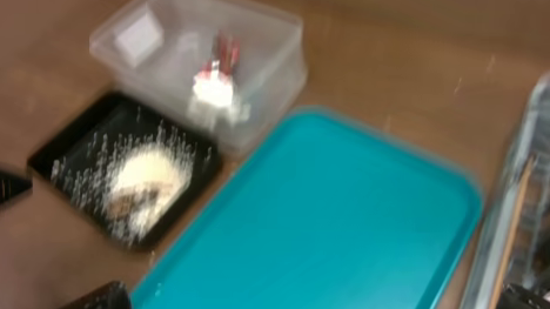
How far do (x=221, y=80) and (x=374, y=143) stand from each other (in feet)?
0.802

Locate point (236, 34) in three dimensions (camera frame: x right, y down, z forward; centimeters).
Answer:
(-6.4, -20.9, 67.9)

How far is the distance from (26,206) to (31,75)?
343mm

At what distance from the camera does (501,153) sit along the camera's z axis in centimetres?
47.6

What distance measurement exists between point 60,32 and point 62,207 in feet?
1.645

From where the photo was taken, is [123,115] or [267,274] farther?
[123,115]

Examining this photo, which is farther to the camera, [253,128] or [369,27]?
[369,27]

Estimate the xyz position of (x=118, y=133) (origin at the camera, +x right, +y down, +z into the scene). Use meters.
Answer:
(-0.258, -0.035, 0.660)

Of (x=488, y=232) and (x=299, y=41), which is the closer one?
(x=488, y=232)

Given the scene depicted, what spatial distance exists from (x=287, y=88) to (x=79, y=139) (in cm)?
35.2

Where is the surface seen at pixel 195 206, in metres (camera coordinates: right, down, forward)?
(-0.108, 0.072, 0.538)

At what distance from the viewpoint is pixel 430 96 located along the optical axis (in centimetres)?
55.7

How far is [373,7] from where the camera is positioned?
66.8 centimetres

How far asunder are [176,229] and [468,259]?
0.367 m

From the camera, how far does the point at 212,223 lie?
51.7 cm

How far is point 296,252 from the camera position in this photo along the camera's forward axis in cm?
46.5

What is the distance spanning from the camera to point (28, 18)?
884 mm

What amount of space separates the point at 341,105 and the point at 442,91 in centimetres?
15.4

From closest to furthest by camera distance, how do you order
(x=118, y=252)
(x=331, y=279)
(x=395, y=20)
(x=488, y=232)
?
(x=488, y=232) < (x=331, y=279) < (x=118, y=252) < (x=395, y=20)

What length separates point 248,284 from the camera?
1.497 ft

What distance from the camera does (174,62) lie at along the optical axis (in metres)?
0.740

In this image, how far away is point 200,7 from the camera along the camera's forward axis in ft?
2.222

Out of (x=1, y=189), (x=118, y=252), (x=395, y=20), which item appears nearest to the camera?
(x=1, y=189)
